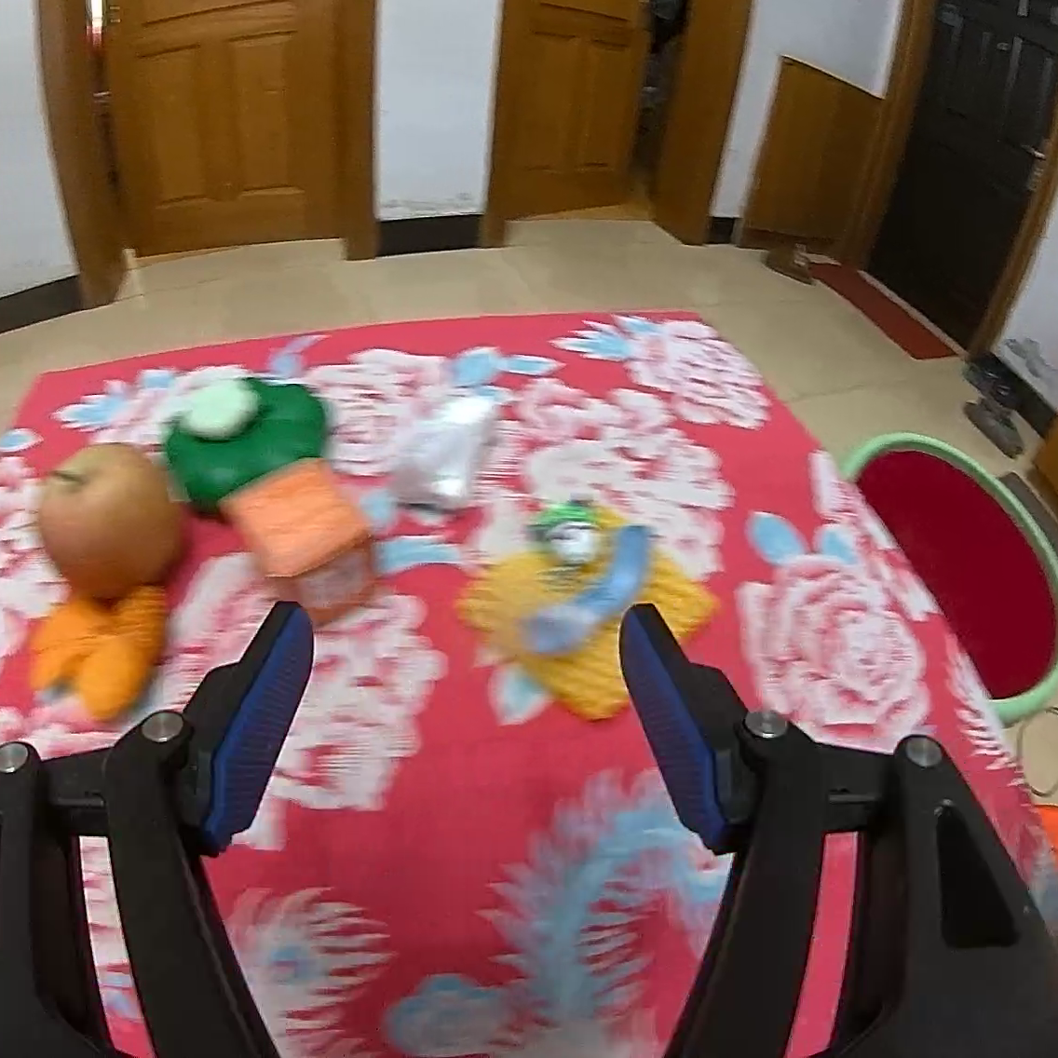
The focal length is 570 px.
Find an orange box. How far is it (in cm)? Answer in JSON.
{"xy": [305, 535], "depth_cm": 20.9}
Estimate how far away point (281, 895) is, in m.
0.146
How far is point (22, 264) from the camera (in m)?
1.313
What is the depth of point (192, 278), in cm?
163.9
